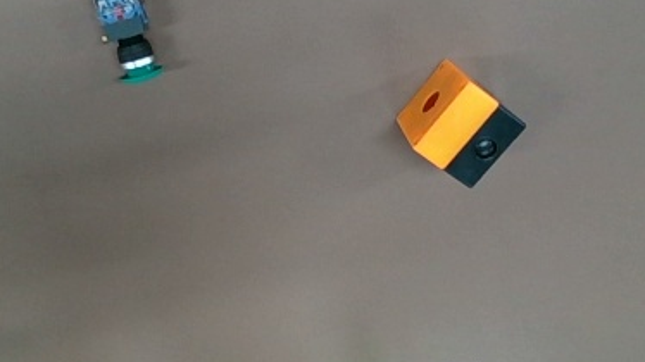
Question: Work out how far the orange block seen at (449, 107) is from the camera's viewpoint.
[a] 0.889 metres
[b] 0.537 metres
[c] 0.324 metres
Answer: [b] 0.537 metres

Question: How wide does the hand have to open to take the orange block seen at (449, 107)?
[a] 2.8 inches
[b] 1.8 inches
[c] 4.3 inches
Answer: [a] 2.8 inches

